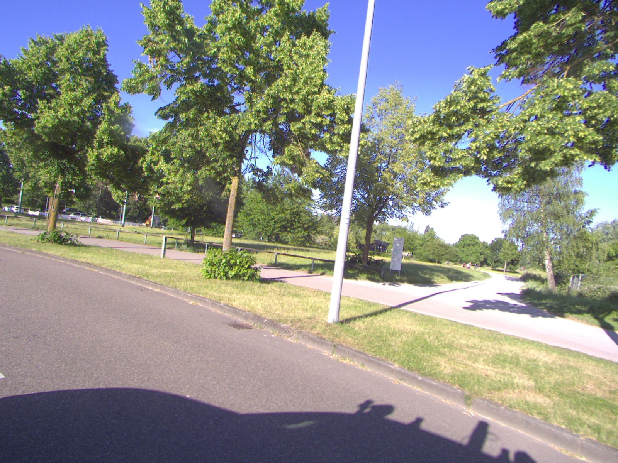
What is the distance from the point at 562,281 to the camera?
35.0 meters

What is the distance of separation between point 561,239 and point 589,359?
26469mm

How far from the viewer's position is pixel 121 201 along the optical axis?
1698 centimetres

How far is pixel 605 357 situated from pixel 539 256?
87.1 feet

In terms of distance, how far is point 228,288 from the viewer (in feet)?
32.0

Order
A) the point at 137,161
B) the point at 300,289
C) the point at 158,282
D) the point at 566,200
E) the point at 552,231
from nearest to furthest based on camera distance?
the point at 158,282 → the point at 300,289 → the point at 137,161 → the point at 566,200 → the point at 552,231

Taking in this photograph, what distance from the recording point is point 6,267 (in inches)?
359

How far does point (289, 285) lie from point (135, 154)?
10030 millimetres

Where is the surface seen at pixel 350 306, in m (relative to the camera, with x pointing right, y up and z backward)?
(1.05, -1.86, -9.76)

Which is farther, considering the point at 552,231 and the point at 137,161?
the point at 552,231

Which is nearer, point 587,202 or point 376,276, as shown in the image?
point 376,276

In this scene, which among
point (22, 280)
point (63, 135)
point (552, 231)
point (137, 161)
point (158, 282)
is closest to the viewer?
point (22, 280)

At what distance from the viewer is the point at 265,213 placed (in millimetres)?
47468

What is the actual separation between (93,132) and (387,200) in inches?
535

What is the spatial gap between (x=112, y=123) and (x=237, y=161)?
9975mm

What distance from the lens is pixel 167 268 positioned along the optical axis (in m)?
13.1

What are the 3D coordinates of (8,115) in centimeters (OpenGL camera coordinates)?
(-1151, 428, -1438)

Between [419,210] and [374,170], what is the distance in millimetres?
3427

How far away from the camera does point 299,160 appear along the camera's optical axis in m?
10.4

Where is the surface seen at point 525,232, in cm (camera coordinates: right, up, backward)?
(1711, -5, -3063)

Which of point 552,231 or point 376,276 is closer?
point 376,276

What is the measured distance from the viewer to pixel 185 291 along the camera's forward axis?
8.68 metres

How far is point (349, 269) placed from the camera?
1857 centimetres
